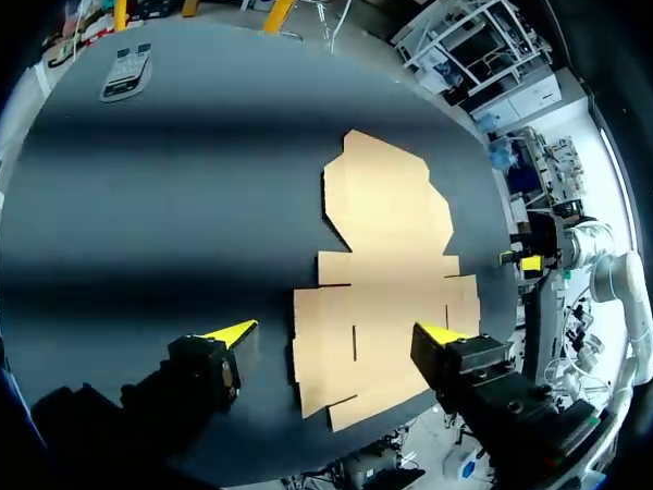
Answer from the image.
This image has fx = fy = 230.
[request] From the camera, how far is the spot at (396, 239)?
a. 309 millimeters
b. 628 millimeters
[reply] a
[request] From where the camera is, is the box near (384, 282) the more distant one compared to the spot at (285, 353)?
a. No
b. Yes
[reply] b
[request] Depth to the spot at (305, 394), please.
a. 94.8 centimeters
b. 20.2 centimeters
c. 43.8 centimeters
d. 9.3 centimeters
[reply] b
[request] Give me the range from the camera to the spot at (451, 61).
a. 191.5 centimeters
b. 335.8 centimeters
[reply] a
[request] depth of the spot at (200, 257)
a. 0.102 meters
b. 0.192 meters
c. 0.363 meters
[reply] b
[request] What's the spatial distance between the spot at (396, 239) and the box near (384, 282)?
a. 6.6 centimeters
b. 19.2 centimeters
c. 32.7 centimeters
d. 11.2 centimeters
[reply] a
